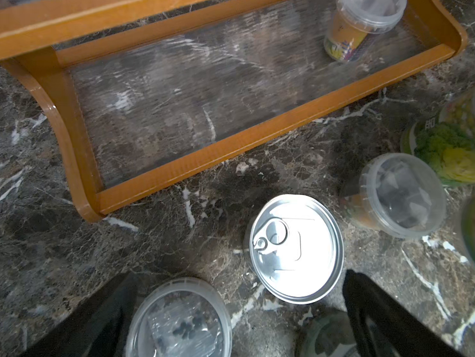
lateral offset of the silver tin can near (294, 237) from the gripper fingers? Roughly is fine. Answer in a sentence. The lateral shift required before the jaws line up with the silver tin can near (294, 237) is 43 mm right.
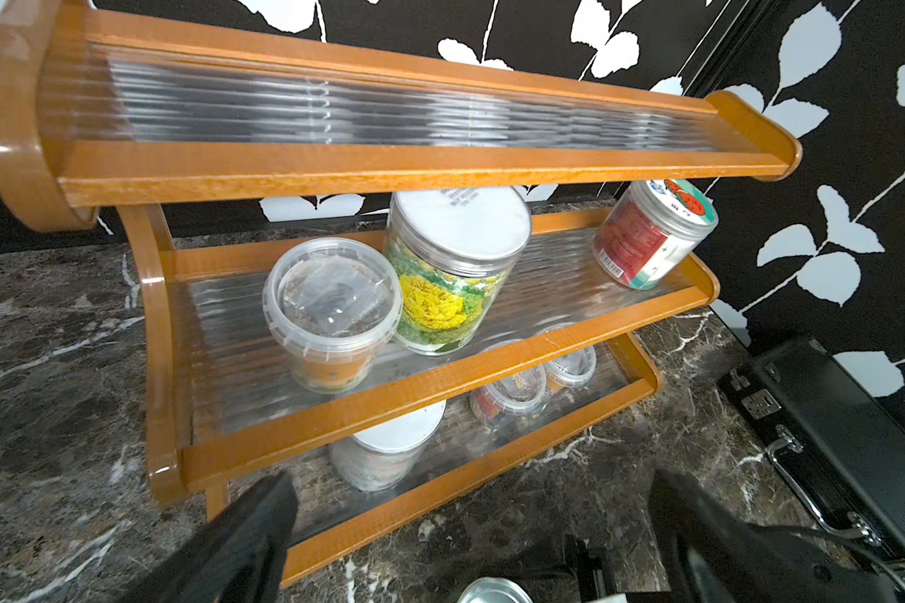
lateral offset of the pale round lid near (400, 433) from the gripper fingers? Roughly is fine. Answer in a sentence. The lateral shift required before the jaws line up with the pale round lid near (400, 433) is 51 mm left.
